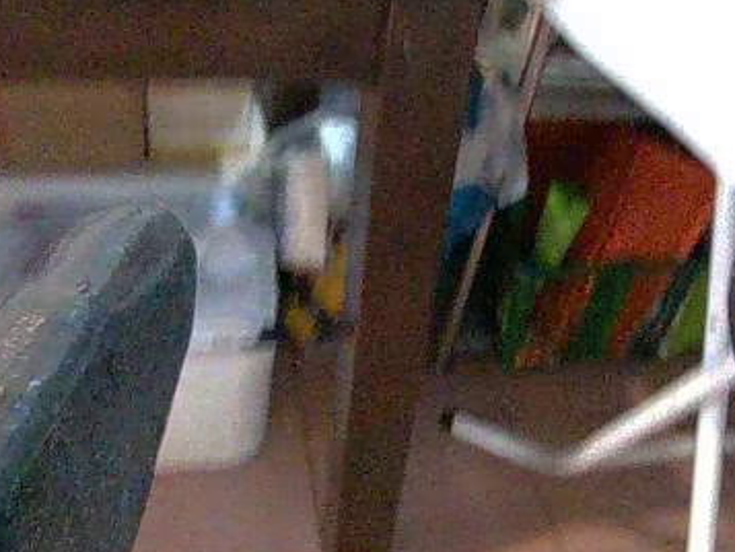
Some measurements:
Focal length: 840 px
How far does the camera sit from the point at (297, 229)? around 1.027 m
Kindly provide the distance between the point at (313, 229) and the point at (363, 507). around 0.342 m
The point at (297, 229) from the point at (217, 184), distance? around 0.124 m
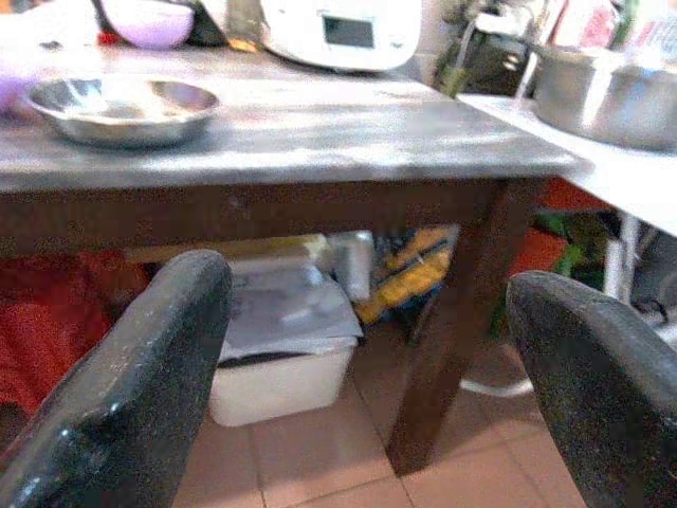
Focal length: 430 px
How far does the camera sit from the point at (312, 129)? around 0.460 m
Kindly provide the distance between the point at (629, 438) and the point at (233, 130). around 0.421 m
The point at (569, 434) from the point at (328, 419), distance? around 0.990 m
